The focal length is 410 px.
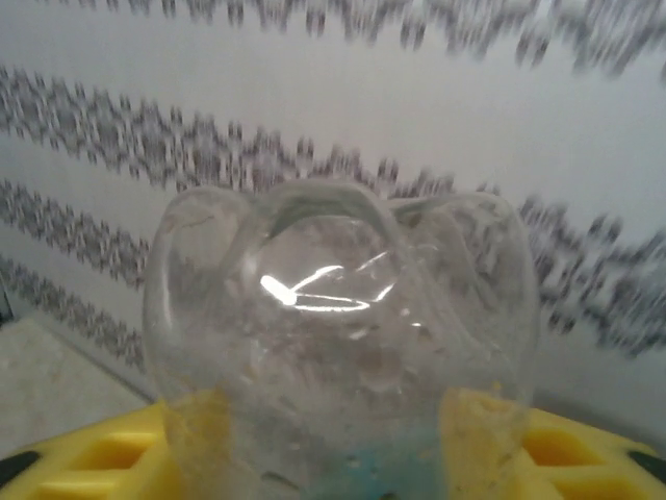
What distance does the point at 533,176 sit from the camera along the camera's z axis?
212 mm

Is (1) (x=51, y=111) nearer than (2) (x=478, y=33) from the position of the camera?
No

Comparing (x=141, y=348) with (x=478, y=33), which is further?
(x=141, y=348)

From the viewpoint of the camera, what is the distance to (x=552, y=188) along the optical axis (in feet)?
0.687

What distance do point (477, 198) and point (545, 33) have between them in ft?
0.277

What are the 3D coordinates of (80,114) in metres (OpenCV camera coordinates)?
(-0.235, -0.130, 0.377)

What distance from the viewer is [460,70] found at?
210 millimetres

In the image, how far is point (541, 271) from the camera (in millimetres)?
228

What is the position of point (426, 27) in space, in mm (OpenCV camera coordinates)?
(48, -117, 210)

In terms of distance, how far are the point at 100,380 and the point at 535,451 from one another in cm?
59.6

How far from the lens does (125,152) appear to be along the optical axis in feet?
1.201

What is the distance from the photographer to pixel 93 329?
1.755ft

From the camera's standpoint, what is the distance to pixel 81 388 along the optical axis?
1.726 ft

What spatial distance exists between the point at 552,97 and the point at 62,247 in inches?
20.81

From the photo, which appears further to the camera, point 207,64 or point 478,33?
point 207,64

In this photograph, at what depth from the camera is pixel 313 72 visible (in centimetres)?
25.0

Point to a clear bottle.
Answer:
[339,313]

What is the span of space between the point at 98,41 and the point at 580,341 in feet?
1.349
